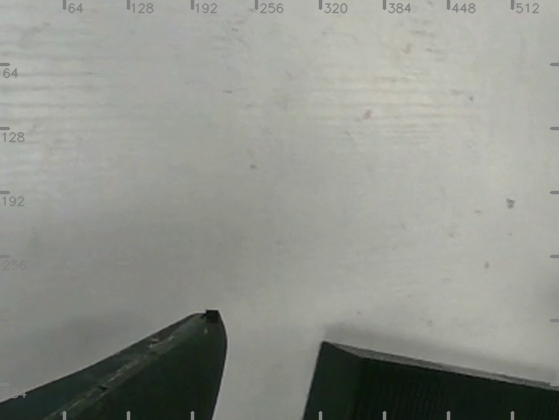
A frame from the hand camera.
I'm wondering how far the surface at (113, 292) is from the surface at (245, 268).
About 4.4 centimetres.
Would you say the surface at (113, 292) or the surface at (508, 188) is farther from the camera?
The surface at (508, 188).
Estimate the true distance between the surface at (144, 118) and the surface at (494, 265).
About 16.3 centimetres.
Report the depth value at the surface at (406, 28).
About 27.2 centimetres.
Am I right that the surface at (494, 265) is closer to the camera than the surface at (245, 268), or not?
No.
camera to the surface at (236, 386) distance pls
About 24.3 centimetres.
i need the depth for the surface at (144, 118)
About 23.0 centimetres.
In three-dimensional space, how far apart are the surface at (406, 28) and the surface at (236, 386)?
About 15.4 centimetres.
